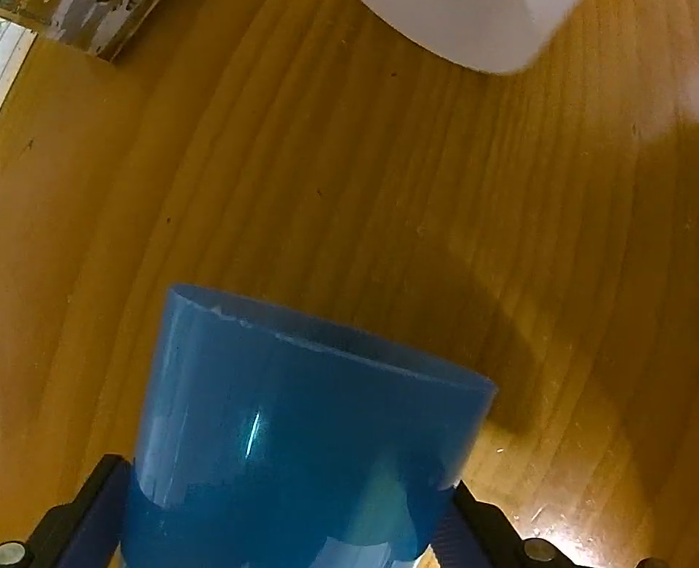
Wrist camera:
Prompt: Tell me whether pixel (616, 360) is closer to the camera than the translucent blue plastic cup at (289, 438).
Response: No.

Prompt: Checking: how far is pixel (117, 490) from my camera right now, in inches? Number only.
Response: 3.2

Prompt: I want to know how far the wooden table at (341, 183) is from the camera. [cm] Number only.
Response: 12.9

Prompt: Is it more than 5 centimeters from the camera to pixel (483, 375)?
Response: Yes.

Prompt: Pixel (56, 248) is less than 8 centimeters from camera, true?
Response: No.

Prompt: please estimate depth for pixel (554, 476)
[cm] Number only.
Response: 11.1

